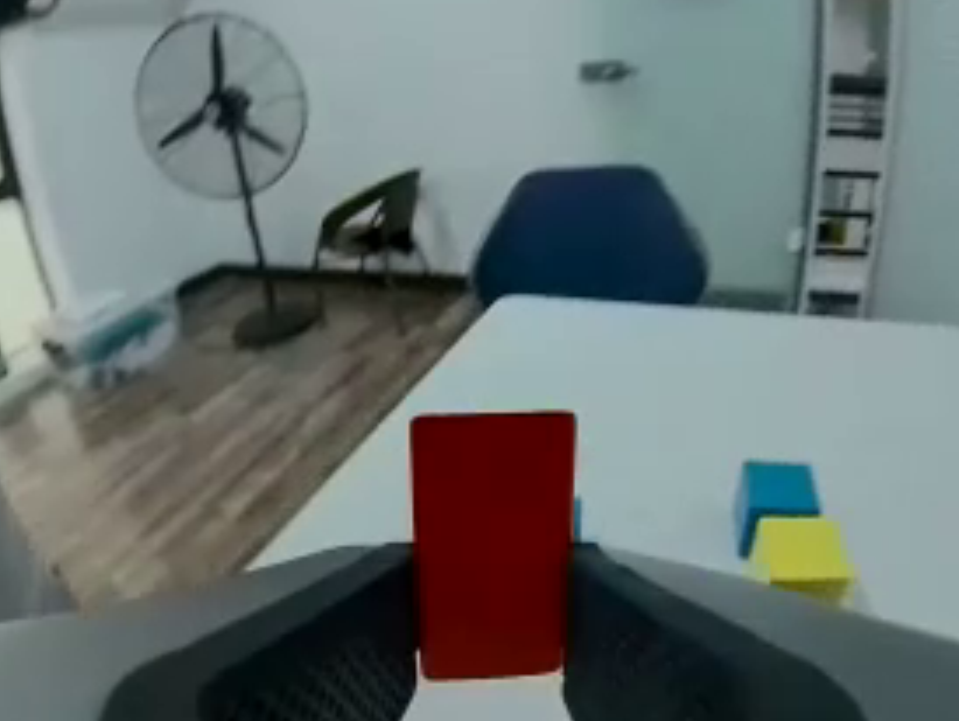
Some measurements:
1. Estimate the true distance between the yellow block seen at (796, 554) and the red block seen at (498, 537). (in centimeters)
13.4 centimeters
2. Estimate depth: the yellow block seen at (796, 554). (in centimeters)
16.3 centimeters
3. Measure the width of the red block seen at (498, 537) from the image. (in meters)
0.031 meters
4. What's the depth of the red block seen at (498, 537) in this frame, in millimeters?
99 millimeters
